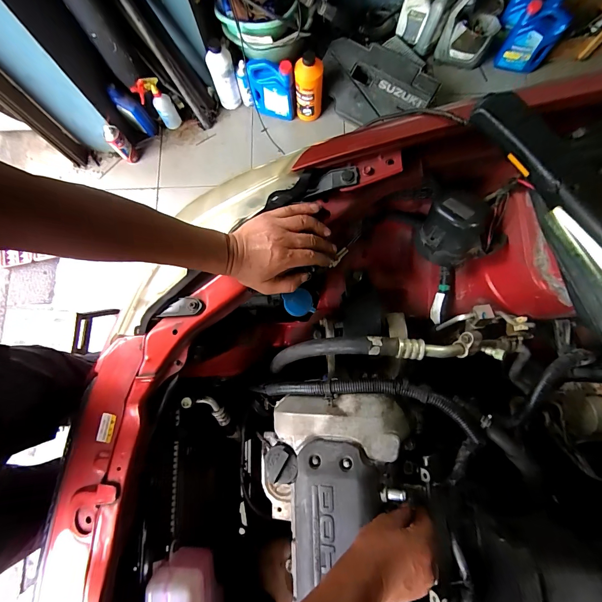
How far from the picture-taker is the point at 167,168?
4.535 feet

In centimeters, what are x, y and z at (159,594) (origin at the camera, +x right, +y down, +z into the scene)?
(-20.4, 42.3, 45.7)

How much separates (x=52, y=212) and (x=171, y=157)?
50.84 inches

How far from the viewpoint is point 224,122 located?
1.334 meters

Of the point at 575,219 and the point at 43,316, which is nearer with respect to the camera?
the point at 575,219

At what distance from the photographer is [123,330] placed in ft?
1.737

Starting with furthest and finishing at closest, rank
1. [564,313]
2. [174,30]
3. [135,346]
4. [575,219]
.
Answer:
[174,30], [135,346], [564,313], [575,219]

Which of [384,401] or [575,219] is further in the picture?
[384,401]

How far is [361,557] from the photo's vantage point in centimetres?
35.0

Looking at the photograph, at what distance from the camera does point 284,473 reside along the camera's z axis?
477mm

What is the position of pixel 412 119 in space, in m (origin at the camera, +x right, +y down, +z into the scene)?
(0.143, -0.232, 0.406)

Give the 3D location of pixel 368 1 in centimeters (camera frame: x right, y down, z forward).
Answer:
(25.8, -113.5, 120.3)

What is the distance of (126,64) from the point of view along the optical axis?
105.5 cm

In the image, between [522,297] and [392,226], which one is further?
[392,226]

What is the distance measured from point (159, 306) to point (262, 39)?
42.40 inches

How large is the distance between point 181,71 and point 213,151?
29.9 cm

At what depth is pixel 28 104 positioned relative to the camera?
1027mm

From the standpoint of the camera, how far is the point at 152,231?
342 millimetres

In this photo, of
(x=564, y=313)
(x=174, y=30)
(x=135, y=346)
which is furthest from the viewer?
(x=174, y=30)

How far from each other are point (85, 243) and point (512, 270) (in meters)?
0.511

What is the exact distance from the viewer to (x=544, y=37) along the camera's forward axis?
1.160 m

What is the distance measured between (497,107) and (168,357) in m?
0.521

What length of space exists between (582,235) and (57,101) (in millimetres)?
1399
